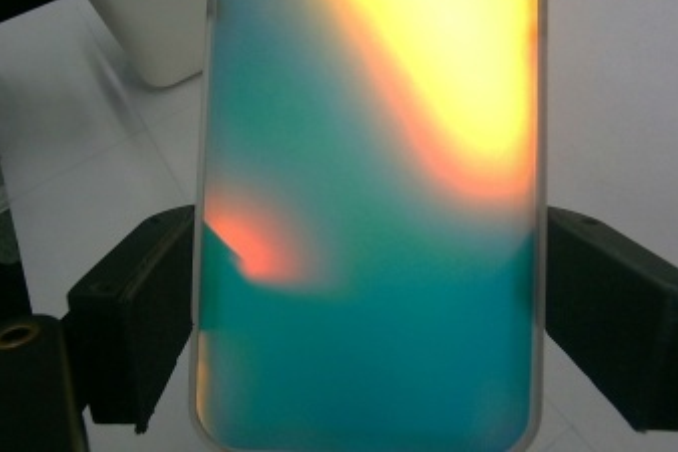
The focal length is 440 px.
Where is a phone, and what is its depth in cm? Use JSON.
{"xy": [368, 318], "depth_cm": 8.1}
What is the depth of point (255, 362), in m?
0.081
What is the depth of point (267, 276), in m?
0.081
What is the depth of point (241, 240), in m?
0.081
